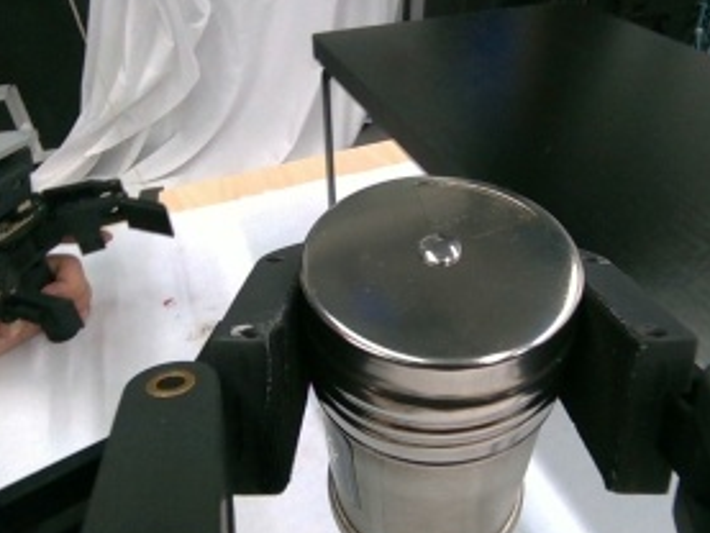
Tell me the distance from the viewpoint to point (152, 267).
approximately 51.2 centimeters
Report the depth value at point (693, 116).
approximately 24.7 centimeters
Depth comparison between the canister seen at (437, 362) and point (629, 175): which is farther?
point (629, 175)
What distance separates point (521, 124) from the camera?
approximately 24.4 centimeters
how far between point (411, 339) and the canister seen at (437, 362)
approximately 0.4 centimeters
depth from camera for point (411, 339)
approximately 6.1 centimeters
